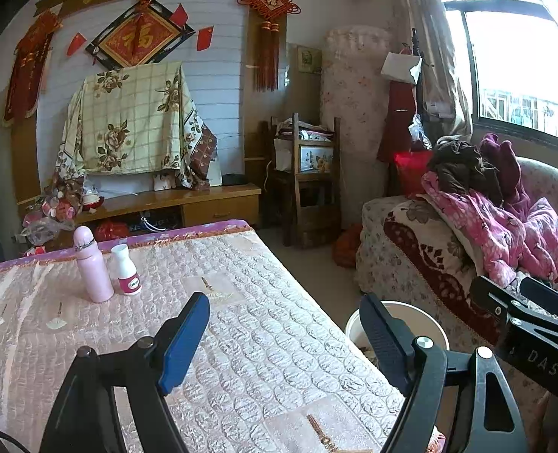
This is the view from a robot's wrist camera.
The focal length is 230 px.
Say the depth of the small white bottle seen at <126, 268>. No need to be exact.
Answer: 41 cm
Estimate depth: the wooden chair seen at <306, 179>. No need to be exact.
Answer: 152 cm
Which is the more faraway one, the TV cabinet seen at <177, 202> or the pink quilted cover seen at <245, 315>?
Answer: The TV cabinet
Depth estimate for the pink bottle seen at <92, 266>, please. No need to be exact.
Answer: 36 cm
